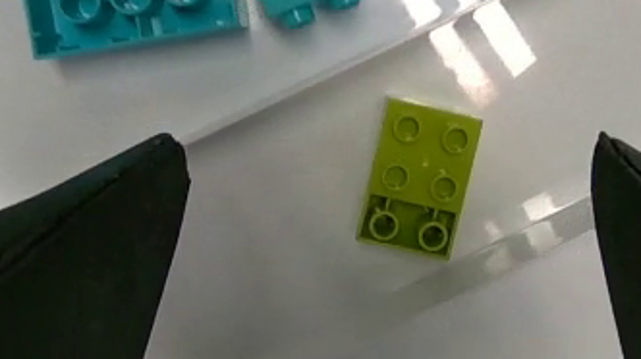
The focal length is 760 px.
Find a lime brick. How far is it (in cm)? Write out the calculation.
Position in the image: (421, 174)
Opposite edges: (403, 247), (435, 108)
Apparent size = √((435 - 403)² + (247 - 108)²) = 143 px
Actual size ≈ 4.6 cm
Depth = focal length · actual size / apparent size = 760 · 4.6 / 143 = 24.4 cm
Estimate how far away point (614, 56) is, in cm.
26.9
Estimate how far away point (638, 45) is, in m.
0.269
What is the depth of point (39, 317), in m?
0.092
